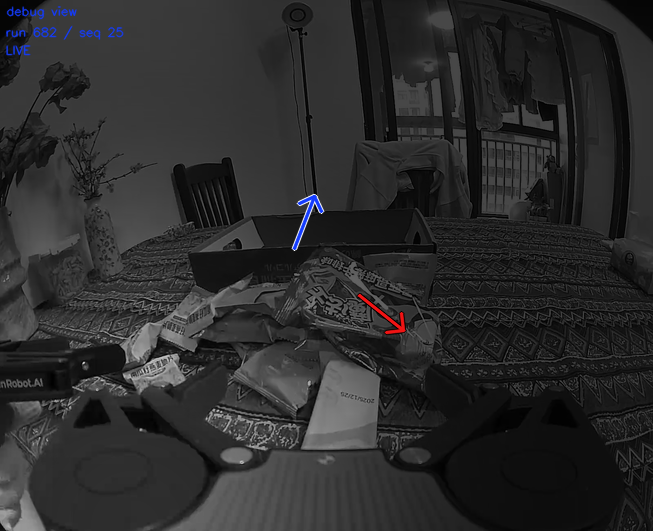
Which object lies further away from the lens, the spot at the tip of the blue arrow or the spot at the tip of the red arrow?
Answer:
The spot at the tip of the blue arrow.
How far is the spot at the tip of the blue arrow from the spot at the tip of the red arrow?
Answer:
Roughly 1.784 meters.
